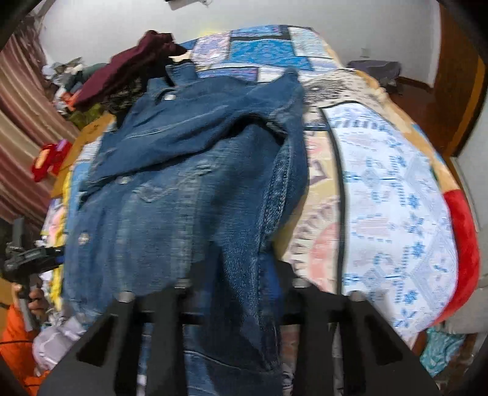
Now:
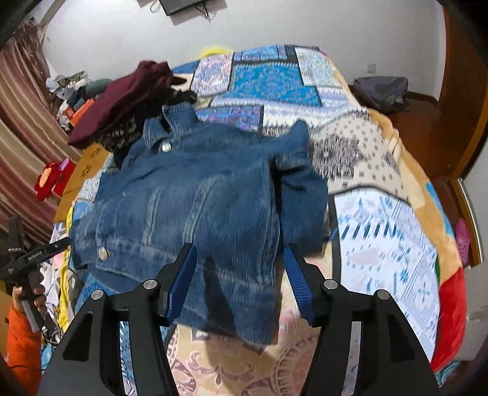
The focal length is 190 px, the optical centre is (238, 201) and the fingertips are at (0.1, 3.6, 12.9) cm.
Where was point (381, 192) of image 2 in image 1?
[365, 107]
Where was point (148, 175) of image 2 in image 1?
[151, 118]
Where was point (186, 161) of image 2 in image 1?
[188, 102]
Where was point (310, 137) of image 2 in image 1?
[302, 85]
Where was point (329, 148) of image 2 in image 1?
[318, 85]
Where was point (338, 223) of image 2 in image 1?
[329, 121]
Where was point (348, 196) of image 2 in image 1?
[335, 107]
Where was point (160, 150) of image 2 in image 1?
[163, 100]
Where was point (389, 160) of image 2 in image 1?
[373, 98]
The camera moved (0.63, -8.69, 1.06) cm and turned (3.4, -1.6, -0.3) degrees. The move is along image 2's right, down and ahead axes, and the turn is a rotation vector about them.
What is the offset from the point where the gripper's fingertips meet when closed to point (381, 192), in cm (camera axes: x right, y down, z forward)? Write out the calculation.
In image 1: (365, 107)
Lens distortion: too large to triangulate
Estimated depth ≈ 14.8 cm
Right of the camera ≈ 14.1 cm
Down from the camera ≈ -0.9 cm
Offset = (right, down, depth) − fingertips = (14.1, -0.9, 14.8) − (0.1, 3.6, 12.9) = (14.0, -4.5, 1.9) cm
If I closed now, would that point be between the fingertips? no
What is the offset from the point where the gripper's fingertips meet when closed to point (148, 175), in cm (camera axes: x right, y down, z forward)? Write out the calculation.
In image 1: (151, 118)
Lens distortion: too large to triangulate
Estimated depth ≈ 29.6 cm
Right of the camera ≈ -15.4 cm
Down from the camera ≈ -4.5 cm
Offset = (right, down, depth) − fingertips = (-15.4, -4.5, 29.6) − (0.1, 3.6, 12.9) = (-15.5, -8.1, 16.7) cm
If I closed now, would that point be between the fingertips? no
